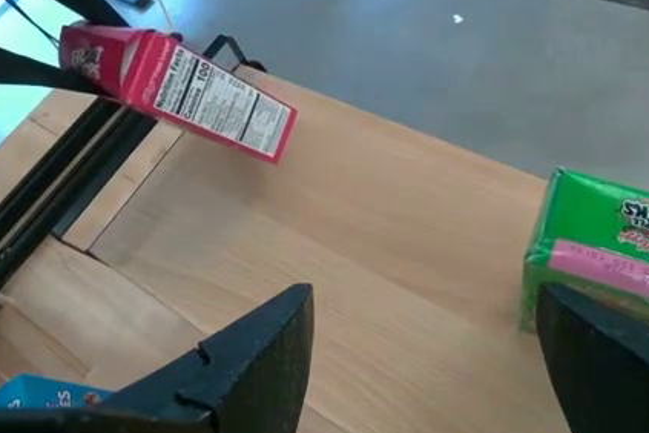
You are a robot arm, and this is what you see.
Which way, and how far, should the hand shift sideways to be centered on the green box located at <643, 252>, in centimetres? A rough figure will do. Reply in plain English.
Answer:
Seen from the wrist camera, the green box located at <643, 252> is offset from the fingertips by 8 cm to the right.
